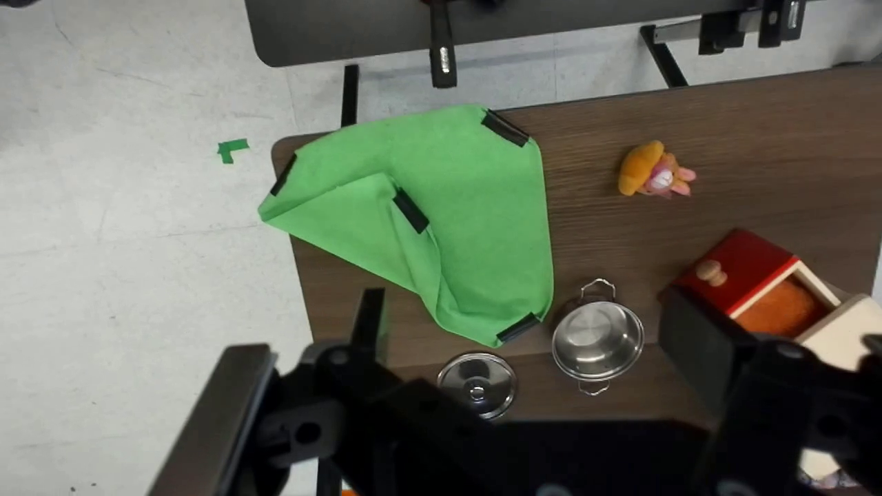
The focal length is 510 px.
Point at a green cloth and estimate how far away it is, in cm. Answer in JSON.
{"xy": [476, 200], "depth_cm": 51.4}
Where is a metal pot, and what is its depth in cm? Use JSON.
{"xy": [598, 342], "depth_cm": 57.4}
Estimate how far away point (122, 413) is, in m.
1.546
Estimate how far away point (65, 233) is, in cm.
132.6
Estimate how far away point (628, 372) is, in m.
0.600
